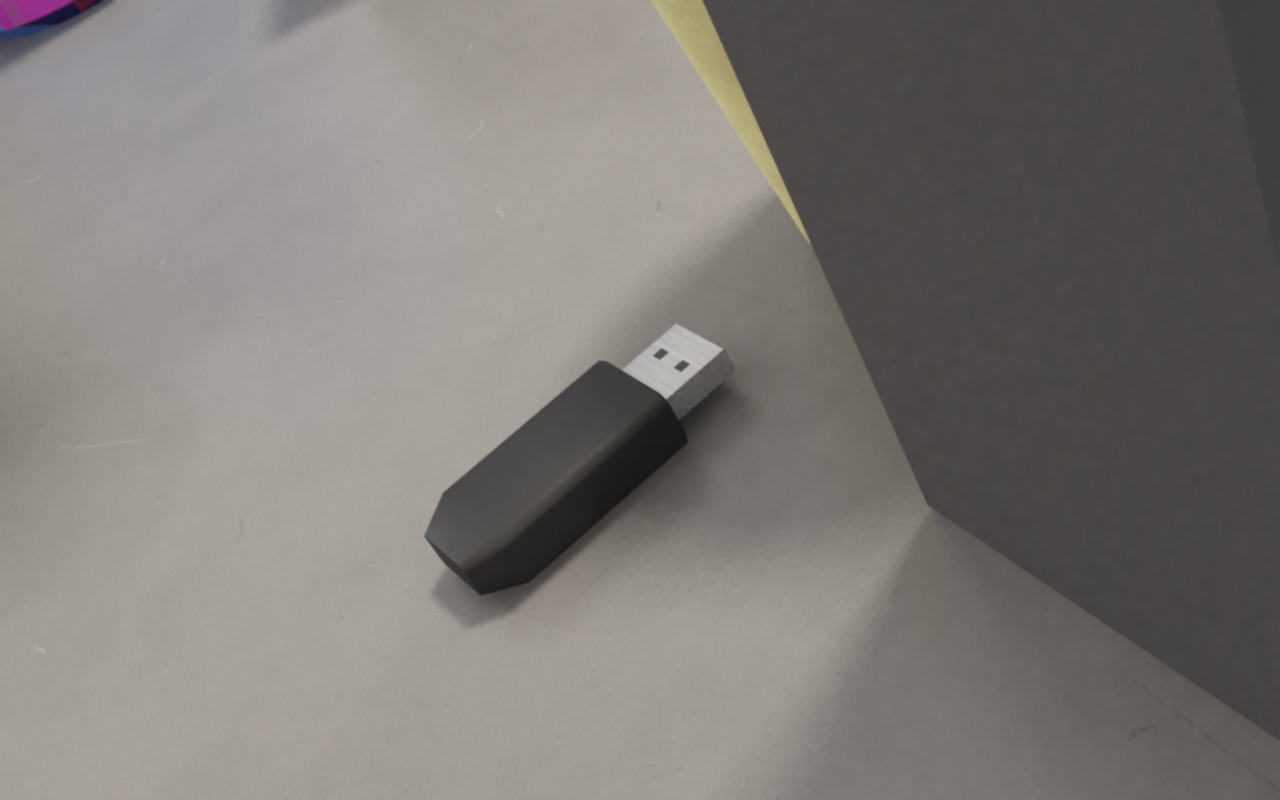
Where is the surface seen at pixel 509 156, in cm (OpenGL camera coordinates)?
(-2.5, 4.6, -31.7)

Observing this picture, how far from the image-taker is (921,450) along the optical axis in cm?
19.6

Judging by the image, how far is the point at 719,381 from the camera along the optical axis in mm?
238

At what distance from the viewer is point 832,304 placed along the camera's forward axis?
0.804 ft

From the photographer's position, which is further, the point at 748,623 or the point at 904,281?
the point at 748,623

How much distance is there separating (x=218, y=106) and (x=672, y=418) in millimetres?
203

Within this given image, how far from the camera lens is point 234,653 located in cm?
24.4

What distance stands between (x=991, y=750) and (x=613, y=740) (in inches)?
1.84

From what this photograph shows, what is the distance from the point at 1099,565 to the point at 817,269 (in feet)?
0.292

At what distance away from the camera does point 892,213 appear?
0.159 metres

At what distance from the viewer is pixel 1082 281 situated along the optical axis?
13.7cm

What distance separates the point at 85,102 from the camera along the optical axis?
0.429 metres

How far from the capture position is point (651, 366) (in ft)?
0.787

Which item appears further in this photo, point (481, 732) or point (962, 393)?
point (481, 732)

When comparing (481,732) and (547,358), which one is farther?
(547,358)

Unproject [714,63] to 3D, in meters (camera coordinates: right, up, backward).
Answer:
(0.010, 0.045, -0.225)

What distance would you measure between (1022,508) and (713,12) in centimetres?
6.3

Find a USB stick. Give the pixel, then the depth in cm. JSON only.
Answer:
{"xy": [573, 462], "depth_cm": 22.7}
